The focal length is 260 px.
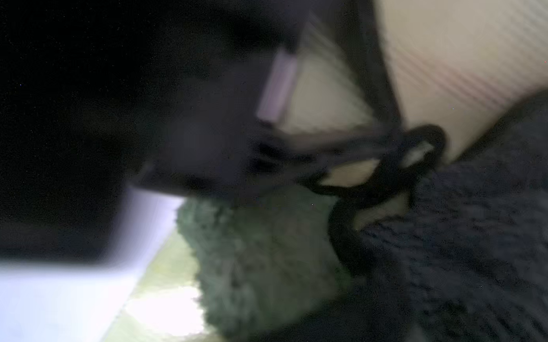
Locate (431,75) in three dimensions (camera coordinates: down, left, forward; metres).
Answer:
(-0.035, -0.062, 0.101)

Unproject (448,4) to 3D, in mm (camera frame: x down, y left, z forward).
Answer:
(-62, -70, 102)

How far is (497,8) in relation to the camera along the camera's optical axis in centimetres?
9.8

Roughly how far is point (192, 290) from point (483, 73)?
14.4cm

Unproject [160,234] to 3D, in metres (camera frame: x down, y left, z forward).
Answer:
(0.026, 0.048, 0.118)

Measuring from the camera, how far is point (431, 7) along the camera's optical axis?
103mm

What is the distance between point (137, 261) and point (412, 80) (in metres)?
0.14

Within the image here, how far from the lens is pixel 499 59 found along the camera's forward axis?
96 mm

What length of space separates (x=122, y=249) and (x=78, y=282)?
1.00 inches

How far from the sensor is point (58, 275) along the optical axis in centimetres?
12.4

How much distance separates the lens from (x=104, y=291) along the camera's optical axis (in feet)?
0.40

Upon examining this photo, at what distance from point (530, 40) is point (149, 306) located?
0.603 ft

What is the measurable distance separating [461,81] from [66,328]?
0.19 m

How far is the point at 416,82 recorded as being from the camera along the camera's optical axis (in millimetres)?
102

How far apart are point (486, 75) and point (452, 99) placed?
0.01 meters

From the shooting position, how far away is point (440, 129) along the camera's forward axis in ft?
0.32

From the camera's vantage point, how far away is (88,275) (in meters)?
0.12

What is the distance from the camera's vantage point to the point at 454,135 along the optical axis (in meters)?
0.10
